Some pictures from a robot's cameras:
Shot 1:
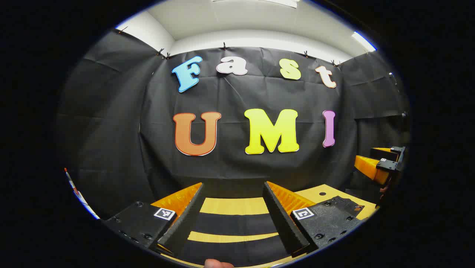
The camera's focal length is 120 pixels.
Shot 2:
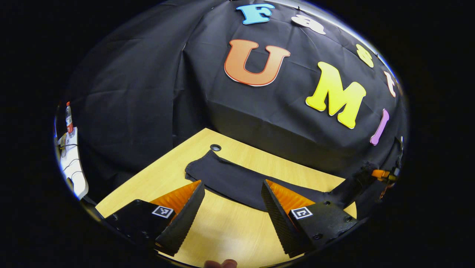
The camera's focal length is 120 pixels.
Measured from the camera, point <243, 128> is 624 mm away.
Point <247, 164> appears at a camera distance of 492 mm.
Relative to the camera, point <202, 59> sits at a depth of 507 mm.
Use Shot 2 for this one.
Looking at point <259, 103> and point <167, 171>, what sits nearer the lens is point <167, 171>.
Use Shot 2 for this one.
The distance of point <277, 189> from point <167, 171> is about 350 mm.
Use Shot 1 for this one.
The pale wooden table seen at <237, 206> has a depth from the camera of 581 mm.
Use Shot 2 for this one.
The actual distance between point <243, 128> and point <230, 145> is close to 124 mm.
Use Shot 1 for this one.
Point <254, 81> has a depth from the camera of 725 mm.
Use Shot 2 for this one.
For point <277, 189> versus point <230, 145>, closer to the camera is point <277, 189>.
